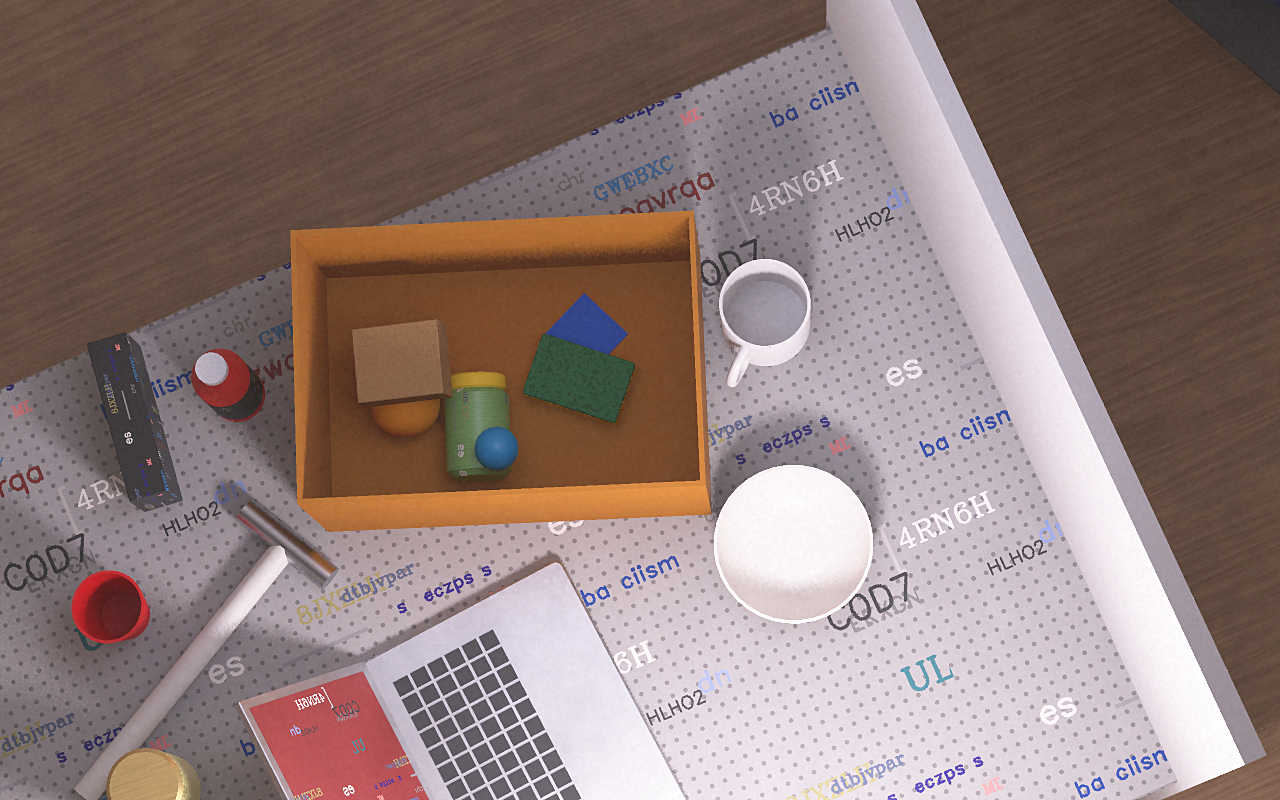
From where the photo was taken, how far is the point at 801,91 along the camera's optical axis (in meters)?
3.554

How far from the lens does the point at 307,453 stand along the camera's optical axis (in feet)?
10.958

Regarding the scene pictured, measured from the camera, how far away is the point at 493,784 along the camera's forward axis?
3448 mm

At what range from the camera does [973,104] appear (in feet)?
13.808

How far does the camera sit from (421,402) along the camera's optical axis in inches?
136.07

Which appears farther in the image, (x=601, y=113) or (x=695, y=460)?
(x=601, y=113)

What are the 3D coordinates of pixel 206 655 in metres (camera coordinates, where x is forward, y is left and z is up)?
(3.471, 0.425, -0.251)

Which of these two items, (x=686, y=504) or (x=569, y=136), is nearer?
(x=686, y=504)

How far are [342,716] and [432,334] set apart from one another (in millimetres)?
378

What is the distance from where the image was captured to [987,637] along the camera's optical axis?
346.1cm

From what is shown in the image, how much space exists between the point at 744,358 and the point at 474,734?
1.484 feet

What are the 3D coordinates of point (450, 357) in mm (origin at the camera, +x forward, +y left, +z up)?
(3525, 189, 42)

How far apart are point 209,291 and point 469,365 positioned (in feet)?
2.555

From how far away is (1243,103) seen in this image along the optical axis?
4.194 meters

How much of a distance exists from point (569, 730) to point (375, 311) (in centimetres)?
46.2

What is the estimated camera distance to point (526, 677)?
11.364 ft

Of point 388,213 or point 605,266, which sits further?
point 388,213
